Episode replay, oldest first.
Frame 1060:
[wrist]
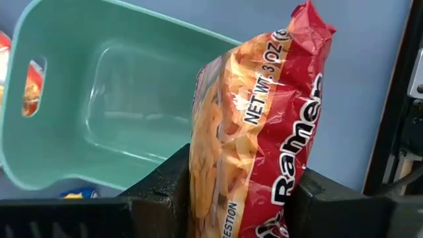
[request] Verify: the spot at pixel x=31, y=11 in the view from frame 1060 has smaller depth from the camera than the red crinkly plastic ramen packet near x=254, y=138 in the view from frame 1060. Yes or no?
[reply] No
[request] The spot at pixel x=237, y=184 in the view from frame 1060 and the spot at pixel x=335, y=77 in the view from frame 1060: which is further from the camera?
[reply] The spot at pixel x=335, y=77 in the view from frame 1060
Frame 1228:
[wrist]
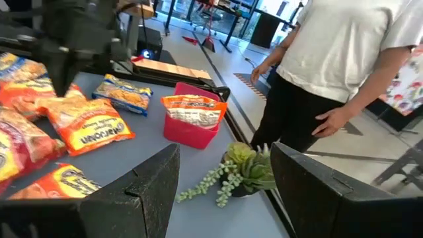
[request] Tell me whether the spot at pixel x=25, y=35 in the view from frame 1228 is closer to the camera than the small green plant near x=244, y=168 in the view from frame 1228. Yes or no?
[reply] Yes
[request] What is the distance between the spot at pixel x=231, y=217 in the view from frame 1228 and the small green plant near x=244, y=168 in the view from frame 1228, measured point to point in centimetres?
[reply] 9.6 centimetres
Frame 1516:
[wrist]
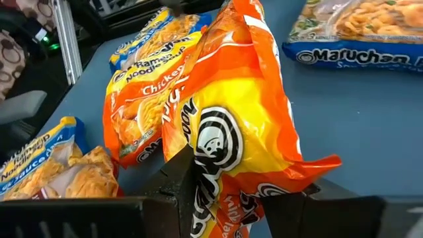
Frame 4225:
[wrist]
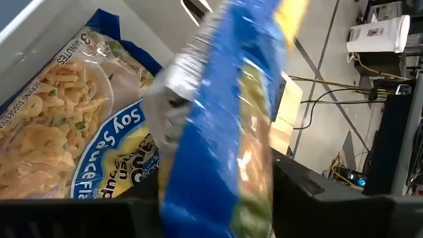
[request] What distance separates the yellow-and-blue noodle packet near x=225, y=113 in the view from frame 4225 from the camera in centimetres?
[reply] 6.4 centimetres
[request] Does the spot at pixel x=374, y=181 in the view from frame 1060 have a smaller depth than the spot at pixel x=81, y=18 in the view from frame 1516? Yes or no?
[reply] Yes
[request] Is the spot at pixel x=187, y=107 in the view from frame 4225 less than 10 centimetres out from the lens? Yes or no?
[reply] Yes
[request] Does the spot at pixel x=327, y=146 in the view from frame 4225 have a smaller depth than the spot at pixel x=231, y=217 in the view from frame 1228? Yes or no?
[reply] No
